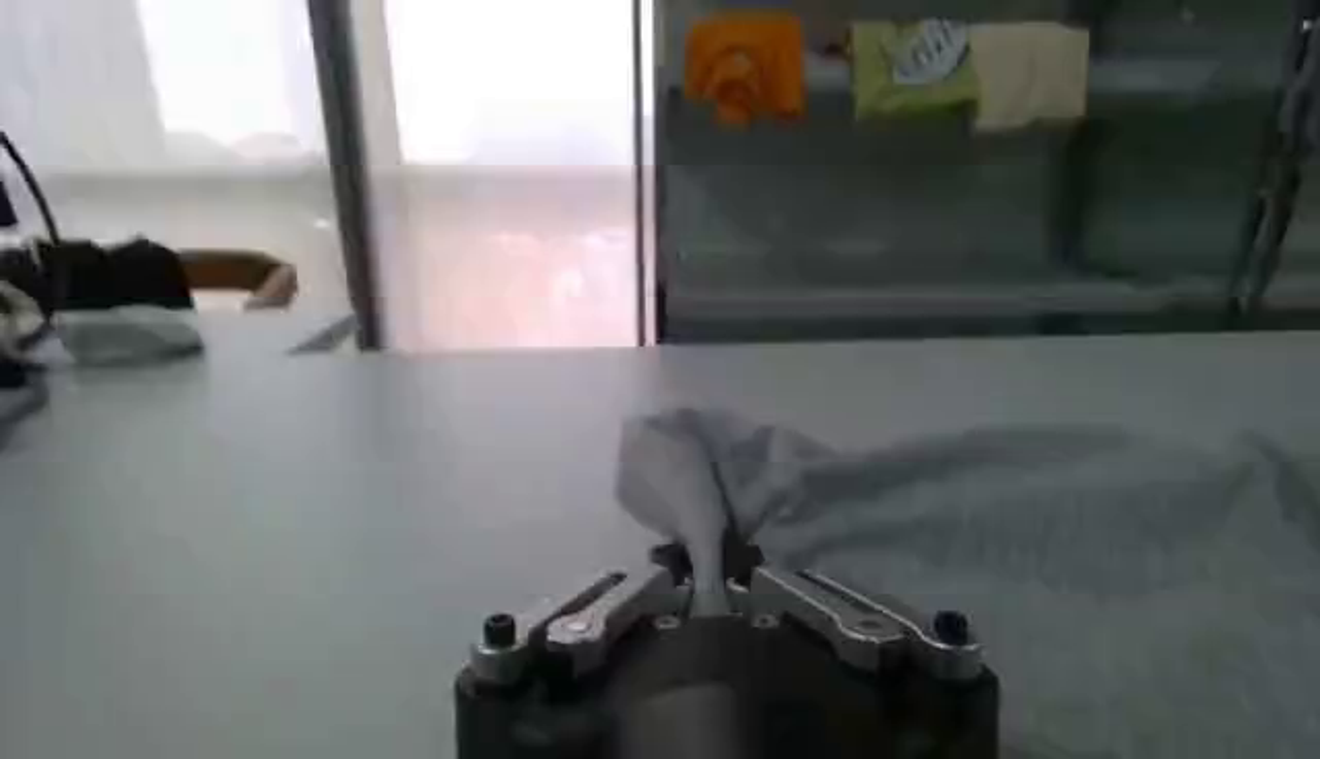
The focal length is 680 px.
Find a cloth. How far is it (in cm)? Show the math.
Location: (745, 75)
Opposite edges: (684, 71), (804, 66)
Apparent span = sqrt((804 - 684)^2 + (71 - 66)^2) = 120 px
Real span: about 18.2 cm
Distance from the camera = focal length * real span / apparent span = 680 * 18.2 / 120 = 103.1 cm
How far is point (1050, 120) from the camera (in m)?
1.09
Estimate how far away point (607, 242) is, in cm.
164.1
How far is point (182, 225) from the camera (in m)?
1.64
